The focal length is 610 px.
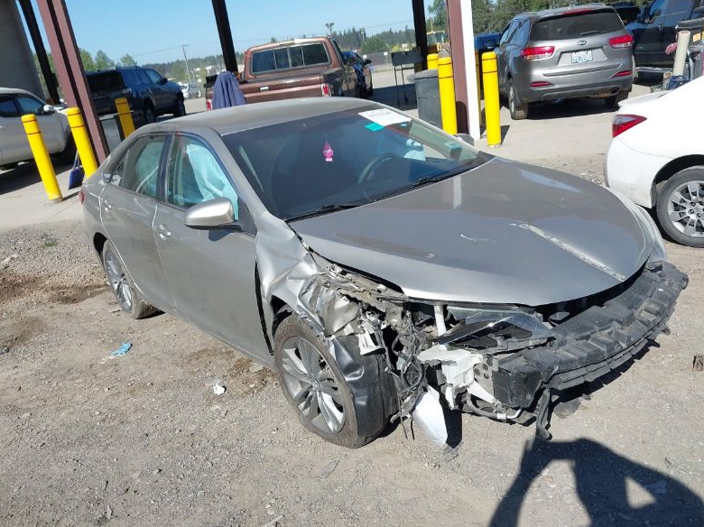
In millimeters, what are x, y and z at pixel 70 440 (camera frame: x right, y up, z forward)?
(-1701, -1073, 3703)

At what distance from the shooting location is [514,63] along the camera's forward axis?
10.8m

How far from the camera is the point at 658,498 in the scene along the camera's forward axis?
8.54ft

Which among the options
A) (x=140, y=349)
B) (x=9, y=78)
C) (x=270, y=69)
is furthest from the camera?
(x=9, y=78)

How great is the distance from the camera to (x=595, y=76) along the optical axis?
10224 millimetres

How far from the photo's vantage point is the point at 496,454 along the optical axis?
3016 mm

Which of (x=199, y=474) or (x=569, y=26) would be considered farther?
(x=569, y=26)

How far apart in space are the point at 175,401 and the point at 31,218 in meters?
6.98

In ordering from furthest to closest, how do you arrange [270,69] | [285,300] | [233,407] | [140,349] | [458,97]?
1. [270,69]
2. [458,97]
3. [140,349]
4. [233,407]
5. [285,300]

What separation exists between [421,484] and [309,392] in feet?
2.54

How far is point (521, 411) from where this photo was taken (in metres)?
2.74

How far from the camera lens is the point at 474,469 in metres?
2.93

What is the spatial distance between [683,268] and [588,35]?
22.4 ft

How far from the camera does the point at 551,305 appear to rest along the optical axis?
9.13ft

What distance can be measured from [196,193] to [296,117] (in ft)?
2.68

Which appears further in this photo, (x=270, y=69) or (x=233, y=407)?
(x=270, y=69)

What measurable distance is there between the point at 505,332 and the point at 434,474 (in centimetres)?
82

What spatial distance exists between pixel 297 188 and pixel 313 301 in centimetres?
88

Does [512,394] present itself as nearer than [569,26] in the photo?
Yes

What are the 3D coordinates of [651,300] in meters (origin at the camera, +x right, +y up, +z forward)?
(1.43, -0.18, 2.92)

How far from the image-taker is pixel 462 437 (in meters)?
3.17

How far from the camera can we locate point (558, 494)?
2.70 m

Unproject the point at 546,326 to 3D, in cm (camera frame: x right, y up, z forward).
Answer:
(85, -27, 266)
